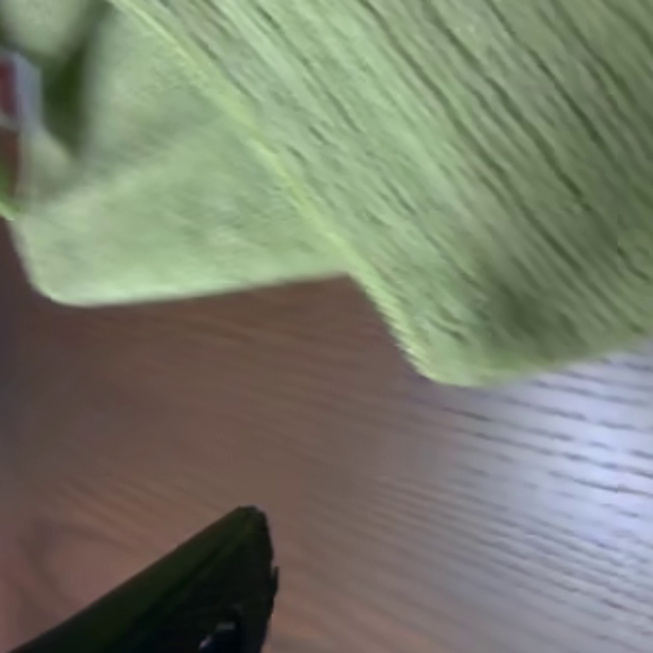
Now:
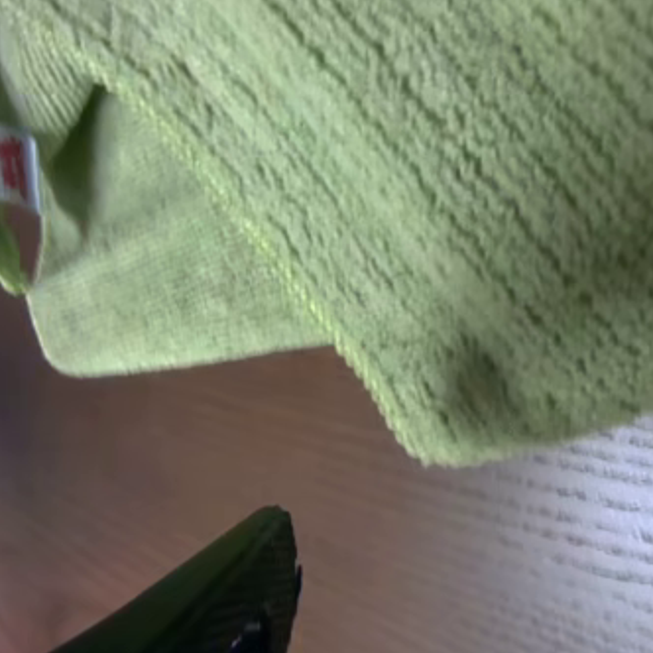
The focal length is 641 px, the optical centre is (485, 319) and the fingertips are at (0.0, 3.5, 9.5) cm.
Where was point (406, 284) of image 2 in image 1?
[427, 212]
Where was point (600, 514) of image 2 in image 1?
[598, 431]
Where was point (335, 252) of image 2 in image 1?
[355, 181]
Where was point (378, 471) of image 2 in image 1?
[375, 394]
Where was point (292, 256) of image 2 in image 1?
[309, 185]
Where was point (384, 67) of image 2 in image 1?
[420, 4]
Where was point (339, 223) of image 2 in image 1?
[360, 152]
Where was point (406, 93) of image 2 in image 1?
[441, 30]
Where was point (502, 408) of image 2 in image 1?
[518, 330]
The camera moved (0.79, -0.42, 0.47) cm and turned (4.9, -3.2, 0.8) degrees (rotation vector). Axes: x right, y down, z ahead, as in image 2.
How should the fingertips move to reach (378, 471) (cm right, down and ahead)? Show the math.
In image 1: (375, 394)
Lens distortion: small
Without the rotation = (375, 394) rotated by (-4.9, 3.2, -0.8) degrees = (412, 451)
Shift in x = 412 - 378 = 34 px
Pixels from centre = 412 - 485 = -73 px
Depth = (focal length × move right - pixels from centre × move ahead) / shift = (641 × 0.79 - (-73) × 0.47) / 34 = (506.39 - (-34.31)) / 34 = 540.7 / 34 = 15.9 cm
Right of the camera = (x - centre x) × depth / focal length = (378 - 485) × 15.9 / 641 = -2.7 cm
Down from the camera = (y - centre y) × depth / focal length = (471 - 319) × 15.9 / 641 = 3.8 cm
From the fingertips = (right, down, depth) - fingertips = (-2.7, 3.8, 15.9) - (0.0, 3.5, 9.5) = (-2.7, 0.3, 6.4) cm
Would the fingertips close on that exact spot? no
